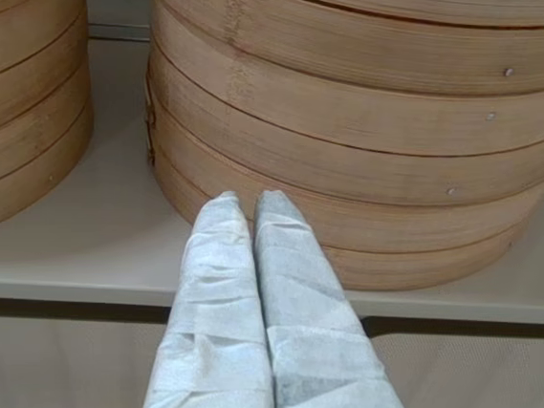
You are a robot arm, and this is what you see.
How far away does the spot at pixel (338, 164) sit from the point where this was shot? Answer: The spot at pixel (338, 164) sits about 245 millimeters away.
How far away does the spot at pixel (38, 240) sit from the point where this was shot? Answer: The spot at pixel (38, 240) sits about 309 millimeters away.
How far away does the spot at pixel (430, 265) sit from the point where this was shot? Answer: The spot at pixel (430, 265) sits about 283 millimeters away.
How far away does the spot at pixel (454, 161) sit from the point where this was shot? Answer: The spot at pixel (454, 161) sits about 246 millimeters away.
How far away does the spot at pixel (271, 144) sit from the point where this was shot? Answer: The spot at pixel (271, 144) sits about 253 millimeters away.
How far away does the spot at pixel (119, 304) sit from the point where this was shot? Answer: The spot at pixel (119, 304) sits about 291 millimeters away.
